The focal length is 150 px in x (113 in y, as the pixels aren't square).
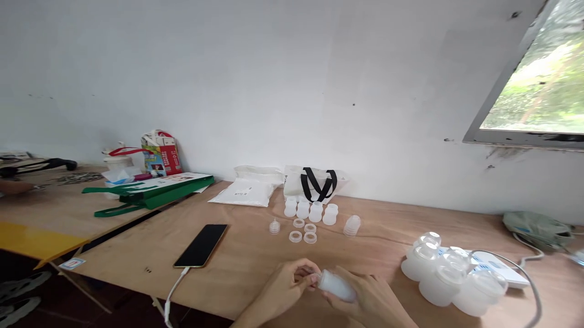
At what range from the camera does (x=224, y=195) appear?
0.703 m

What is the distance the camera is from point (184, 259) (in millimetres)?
401

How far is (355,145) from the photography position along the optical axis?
2.225 feet

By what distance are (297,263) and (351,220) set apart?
0.273 metres

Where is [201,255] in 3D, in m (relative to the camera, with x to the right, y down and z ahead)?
(-0.269, 0.339, 0.412)

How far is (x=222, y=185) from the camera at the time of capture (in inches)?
32.91

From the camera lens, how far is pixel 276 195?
30.51 inches

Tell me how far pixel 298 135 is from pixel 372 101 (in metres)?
0.360

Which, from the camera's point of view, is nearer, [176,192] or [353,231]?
[353,231]

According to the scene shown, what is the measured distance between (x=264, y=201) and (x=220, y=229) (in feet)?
0.667

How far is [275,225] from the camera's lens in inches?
19.87

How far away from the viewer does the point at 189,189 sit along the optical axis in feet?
2.478

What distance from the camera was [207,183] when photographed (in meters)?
0.867

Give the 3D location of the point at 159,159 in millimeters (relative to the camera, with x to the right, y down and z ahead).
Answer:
(-757, -42, 805)

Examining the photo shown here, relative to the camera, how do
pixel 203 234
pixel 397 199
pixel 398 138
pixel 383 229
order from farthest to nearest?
pixel 397 199 > pixel 398 138 > pixel 383 229 > pixel 203 234

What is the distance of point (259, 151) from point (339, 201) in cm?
53.9

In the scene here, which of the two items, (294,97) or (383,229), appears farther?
(294,97)

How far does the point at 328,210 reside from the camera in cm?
55.0

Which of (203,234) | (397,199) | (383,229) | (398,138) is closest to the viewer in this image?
(203,234)

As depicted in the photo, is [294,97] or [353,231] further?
[294,97]

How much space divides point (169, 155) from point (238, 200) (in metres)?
0.585

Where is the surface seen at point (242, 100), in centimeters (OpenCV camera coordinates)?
(-25.9, -41.6, 70.0)

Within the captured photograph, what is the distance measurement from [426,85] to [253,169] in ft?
2.985
